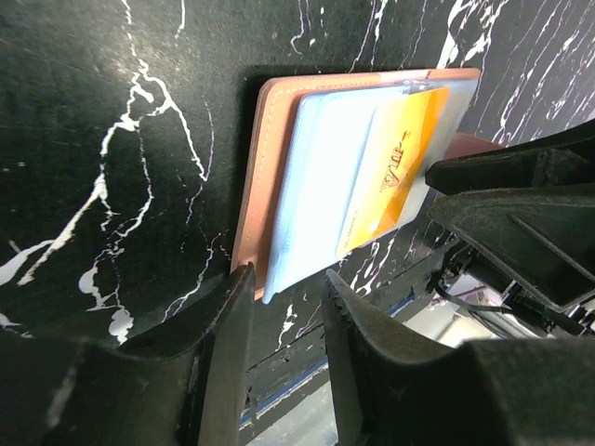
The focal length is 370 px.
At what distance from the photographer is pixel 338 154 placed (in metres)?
0.14

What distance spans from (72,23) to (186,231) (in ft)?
0.23

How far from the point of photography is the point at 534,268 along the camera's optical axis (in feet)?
0.61

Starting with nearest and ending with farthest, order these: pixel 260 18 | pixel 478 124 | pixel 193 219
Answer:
pixel 260 18 → pixel 193 219 → pixel 478 124

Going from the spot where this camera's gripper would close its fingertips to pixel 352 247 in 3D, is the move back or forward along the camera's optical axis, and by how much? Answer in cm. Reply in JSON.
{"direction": "forward", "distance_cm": 5.1}

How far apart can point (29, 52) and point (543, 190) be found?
0.634ft

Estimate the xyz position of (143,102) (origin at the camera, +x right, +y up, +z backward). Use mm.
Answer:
(-37, 31, -91)

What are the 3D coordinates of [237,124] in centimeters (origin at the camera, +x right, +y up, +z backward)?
(-1.7, 3.2, -11.5)

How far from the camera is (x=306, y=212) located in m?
0.15

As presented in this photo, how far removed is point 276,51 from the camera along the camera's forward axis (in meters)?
0.11

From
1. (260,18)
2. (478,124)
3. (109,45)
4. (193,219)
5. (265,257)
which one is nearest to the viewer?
(109,45)

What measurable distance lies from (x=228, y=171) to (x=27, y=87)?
0.198 ft

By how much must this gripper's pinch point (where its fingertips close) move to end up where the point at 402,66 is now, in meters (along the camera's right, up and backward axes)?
(0.050, 0.087, -0.007)

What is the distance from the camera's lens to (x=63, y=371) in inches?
1.26

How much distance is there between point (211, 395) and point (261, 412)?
243 millimetres

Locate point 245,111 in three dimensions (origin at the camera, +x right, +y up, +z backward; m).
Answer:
(-0.014, 0.036, -0.114)

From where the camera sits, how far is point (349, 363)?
69mm

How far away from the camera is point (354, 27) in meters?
0.12

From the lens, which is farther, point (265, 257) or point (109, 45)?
point (265, 257)

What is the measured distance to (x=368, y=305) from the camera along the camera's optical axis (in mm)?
99

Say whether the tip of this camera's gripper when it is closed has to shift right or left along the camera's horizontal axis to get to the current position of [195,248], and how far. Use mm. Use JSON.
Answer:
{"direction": "left", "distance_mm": 33}

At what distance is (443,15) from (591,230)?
0.12 m

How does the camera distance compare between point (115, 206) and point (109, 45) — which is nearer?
point (109, 45)

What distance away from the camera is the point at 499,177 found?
0.20m

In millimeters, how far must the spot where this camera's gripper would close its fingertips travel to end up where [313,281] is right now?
71

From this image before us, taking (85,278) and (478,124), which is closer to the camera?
(85,278)
